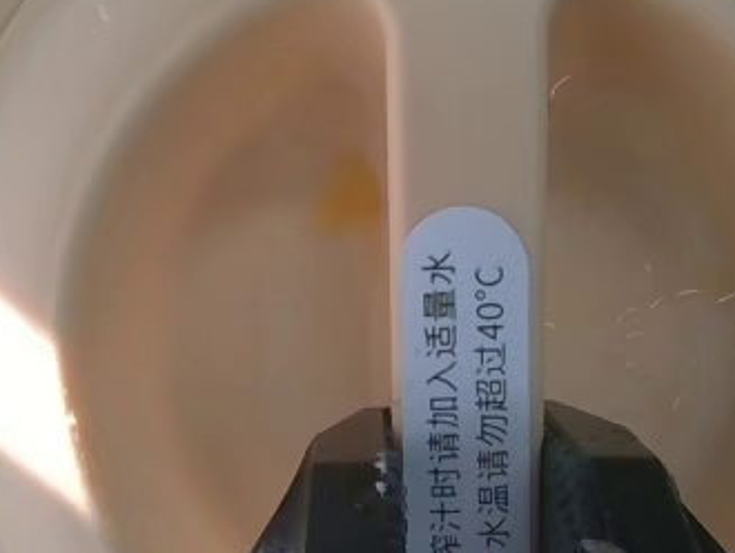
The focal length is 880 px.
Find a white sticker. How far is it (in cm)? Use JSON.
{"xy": [462, 317], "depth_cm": 8.6}
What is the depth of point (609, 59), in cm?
10.6
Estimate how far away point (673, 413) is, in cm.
11.8
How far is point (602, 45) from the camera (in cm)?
10.4
